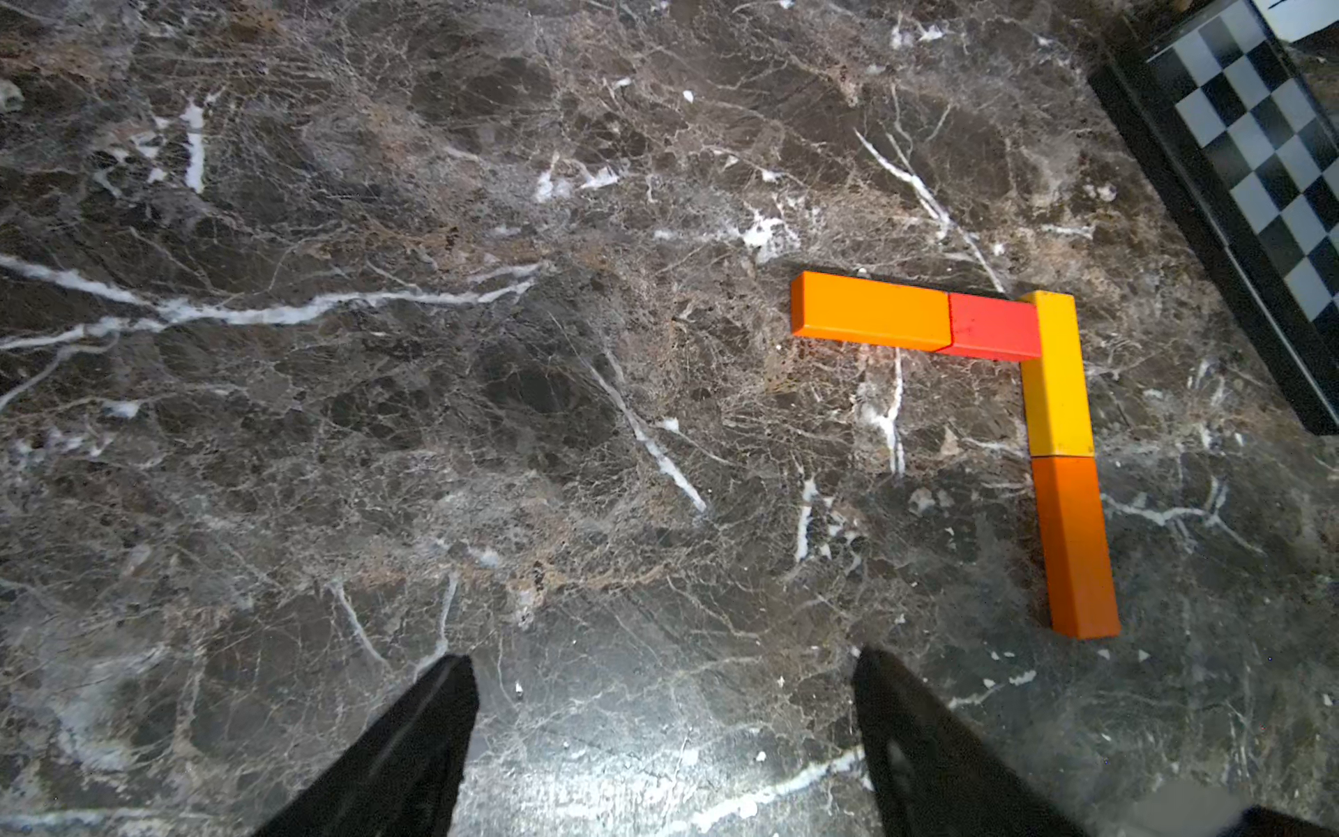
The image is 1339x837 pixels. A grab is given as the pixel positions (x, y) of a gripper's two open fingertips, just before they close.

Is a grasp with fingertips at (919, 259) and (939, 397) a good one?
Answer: Yes

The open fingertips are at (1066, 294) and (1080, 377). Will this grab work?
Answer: No

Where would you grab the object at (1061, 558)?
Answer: [[974, 290], [988, 377]]

